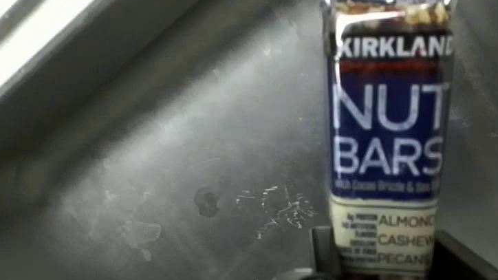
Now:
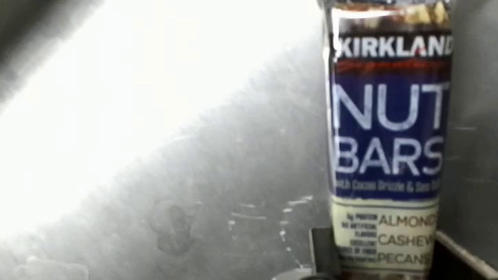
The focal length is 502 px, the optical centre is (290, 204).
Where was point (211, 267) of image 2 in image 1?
[227, 222]
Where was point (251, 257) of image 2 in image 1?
[247, 216]
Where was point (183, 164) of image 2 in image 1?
[212, 172]
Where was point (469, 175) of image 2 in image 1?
hidden
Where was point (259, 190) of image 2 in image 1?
[250, 184]
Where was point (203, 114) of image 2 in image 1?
[222, 148]
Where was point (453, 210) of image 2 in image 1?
hidden
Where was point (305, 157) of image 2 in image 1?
[272, 168]
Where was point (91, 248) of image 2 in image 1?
[163, 215]
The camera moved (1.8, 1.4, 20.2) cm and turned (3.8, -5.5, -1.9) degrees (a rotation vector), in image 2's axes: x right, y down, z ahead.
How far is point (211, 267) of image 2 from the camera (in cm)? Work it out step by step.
In image 1: (227, 222)
Lens distortion: small
Corrected for the turn = (227, 222) rotated by (-3.8, 5.5, 1.9) degrees = (274, 254)
Shift in x = 274 - 211 = 63 px
Pixels from centre = 274 - 290 = -16 px
Depth = (focal length * move right - pixels from centre * move ahead) / shift = (502 * 1.8 - (-16) * 20.2) / 63 = (903.6 - (-323.2)) / 63 = 1226.8 / 63 = 19.5 cm
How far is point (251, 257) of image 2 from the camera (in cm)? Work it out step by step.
In image 1: (247, 216)
Lens distortion: small
Corrected for the turn = (247, 216) rotated by (-3.8, 5.5, 1.9) degrees = (294, 249)
Shift in x = 294 - 251 = 43 px
Pixels from centre = 294 - 290 = 4 px
Depth = (focal length * move right - pixels from centre * move ahead) / shift = (502 * 1.8 - 4 * 20.2) / 43 = (903.6 - 80.8) / 43 = 822.8 / 43 = 19.1 cm
